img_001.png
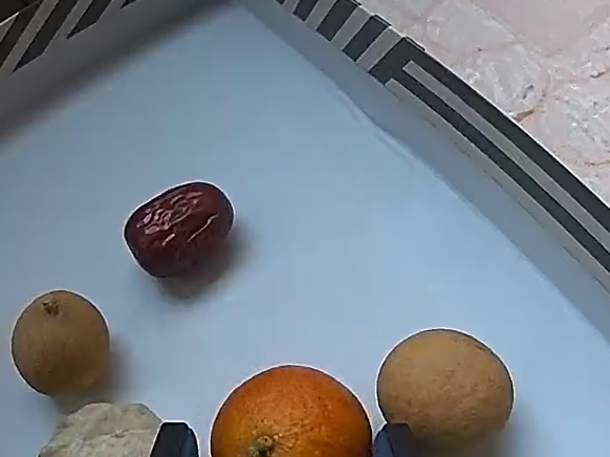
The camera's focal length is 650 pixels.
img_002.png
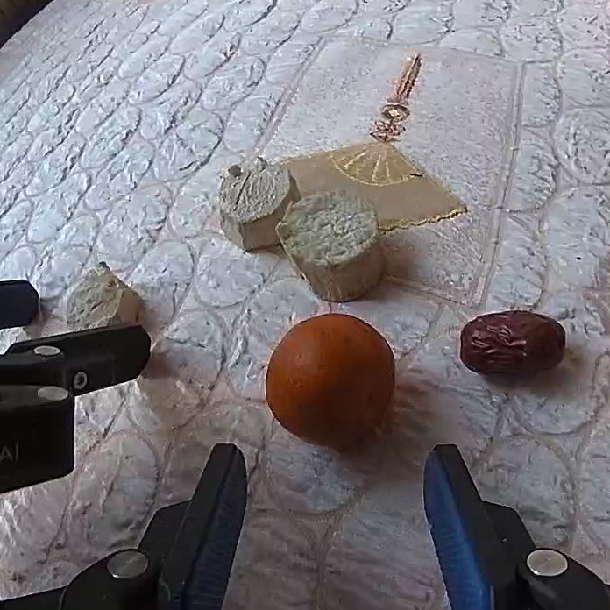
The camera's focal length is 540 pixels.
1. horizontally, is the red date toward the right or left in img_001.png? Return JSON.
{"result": "left"}
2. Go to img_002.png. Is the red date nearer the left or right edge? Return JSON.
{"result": "right"}
